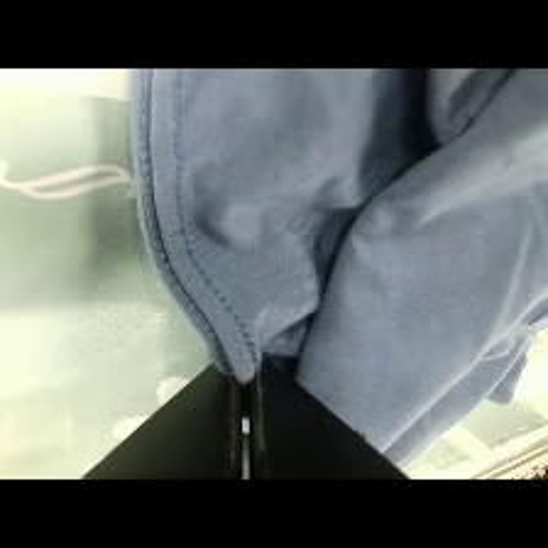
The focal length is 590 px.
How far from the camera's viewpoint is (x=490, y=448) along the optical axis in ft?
1.603

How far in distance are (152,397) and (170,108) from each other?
0.346 ft

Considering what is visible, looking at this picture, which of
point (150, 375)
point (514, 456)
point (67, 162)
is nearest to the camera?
point (67, 162)

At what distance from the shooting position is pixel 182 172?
130mm

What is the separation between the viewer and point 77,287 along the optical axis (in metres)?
0.149

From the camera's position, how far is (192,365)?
196 millimetres

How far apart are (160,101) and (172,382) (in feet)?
0.339

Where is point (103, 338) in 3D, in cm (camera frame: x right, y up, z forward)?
(-4.3, -1.6, 16.6)

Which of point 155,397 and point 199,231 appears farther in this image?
point 155,397

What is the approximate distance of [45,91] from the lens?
0.113 meters

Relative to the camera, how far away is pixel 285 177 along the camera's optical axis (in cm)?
14.3

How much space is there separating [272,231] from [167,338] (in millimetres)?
54

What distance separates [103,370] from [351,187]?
8.9 cm

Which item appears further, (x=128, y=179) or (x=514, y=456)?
(x=514, y=456)

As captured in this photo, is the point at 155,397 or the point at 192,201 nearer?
the point at 192,201

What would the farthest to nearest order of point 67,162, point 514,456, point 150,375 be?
1. point 514,456
2. point 150,375
3. point 67,162

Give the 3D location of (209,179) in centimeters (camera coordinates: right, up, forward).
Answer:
(-1.1, 2.4, 13.4)

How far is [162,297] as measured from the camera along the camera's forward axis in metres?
0.167

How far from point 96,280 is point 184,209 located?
34 mm

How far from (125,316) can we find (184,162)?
54 mm

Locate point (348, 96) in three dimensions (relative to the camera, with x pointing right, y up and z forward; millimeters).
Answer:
(22, 45, 140)

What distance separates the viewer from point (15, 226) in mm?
129

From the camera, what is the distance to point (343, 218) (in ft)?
0.521
